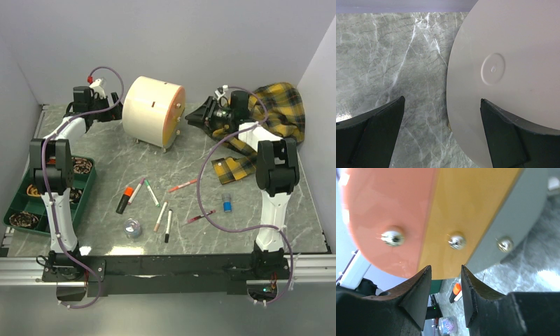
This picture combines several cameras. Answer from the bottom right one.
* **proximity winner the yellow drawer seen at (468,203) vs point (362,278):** yellow drawer seen at (468,203)
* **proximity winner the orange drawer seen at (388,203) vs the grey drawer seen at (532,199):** orange drawer
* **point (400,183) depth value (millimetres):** 117
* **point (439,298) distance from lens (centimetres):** 69.6
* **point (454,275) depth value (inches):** 9.8
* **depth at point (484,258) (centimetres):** 23.1
